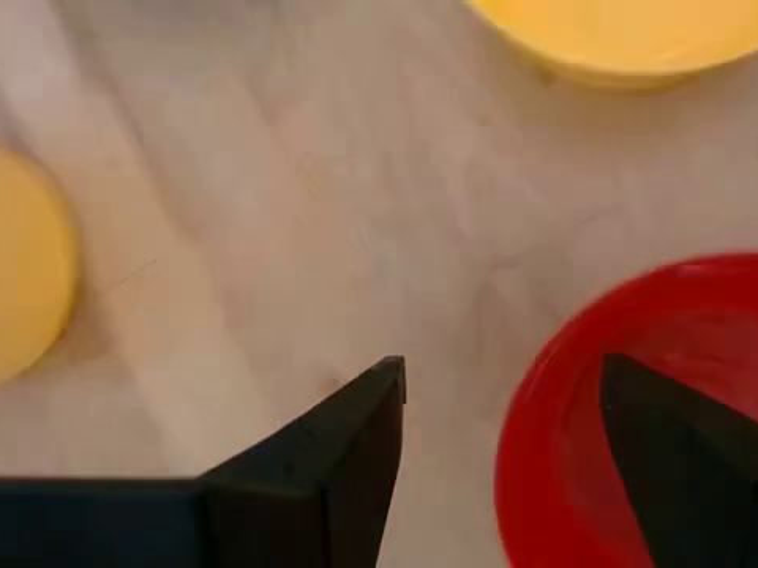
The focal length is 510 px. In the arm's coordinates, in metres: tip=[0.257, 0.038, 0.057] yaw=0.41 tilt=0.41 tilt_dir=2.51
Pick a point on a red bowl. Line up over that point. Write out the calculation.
Red bowl: at (731, 363)
Where the gripper would land: (521, 340)
Offset right in the image ≈ 0.061 m
Offset up in the image ≈ -0.003 m
Image right, in the arm's axes = (cos(yaw), sin(yaw)) = (cos(0.41), sin(0.41)) = (0.917, 0.399)
Image up, in the arm's axes = (-sin(yaw), cos(yaw)) = (-0.399, 0.917)
Move = offset right * image right + offset up * image up = 0.061 * (0.917, 0.399) + (-0.003) * (-0.399, 0.917) = (0.057, 0.022) m
Goal = tip + move = (0.257, 0.038) + (0.057, 0.022) = (0.314, 0.060) m
Distance to move = sqrt(0.057^2 + 0.022^2) = 0.061 m
Lined up before moving (within 0.02 m)? 0.061 >= 0.02, so no
